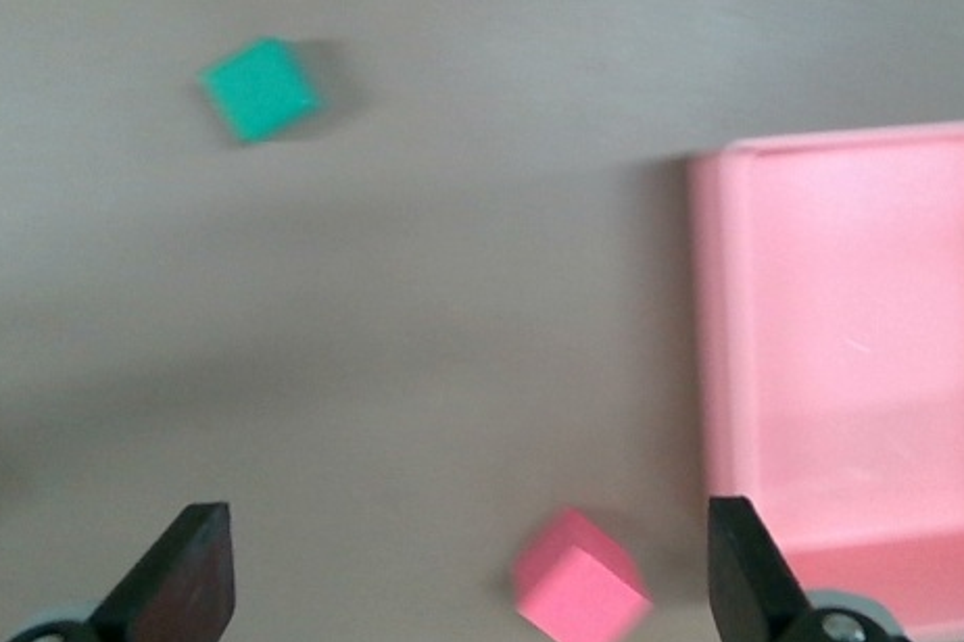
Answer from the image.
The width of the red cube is 9cm.
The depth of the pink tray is 56cm.
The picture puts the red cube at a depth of 52cm.
